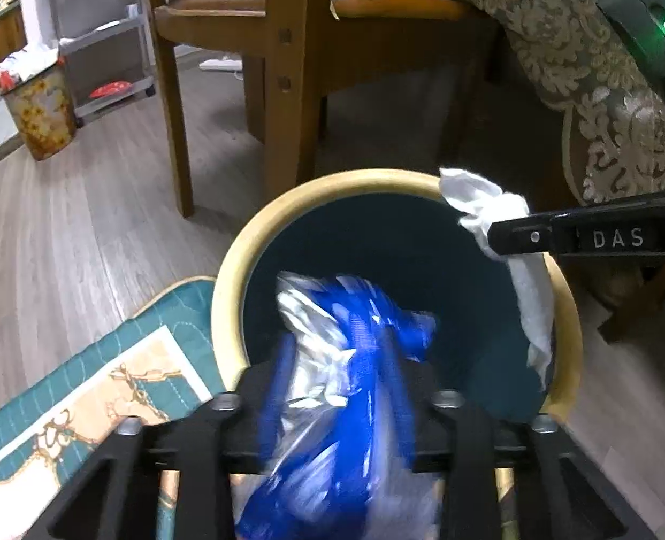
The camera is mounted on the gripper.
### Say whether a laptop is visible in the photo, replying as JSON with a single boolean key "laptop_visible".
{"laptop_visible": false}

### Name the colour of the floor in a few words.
Greyish brown

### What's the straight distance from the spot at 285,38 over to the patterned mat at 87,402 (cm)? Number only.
29.1

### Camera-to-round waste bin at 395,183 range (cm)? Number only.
27.8

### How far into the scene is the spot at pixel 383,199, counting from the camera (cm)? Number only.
28.6

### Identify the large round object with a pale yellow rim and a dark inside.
It is an open waste bin.

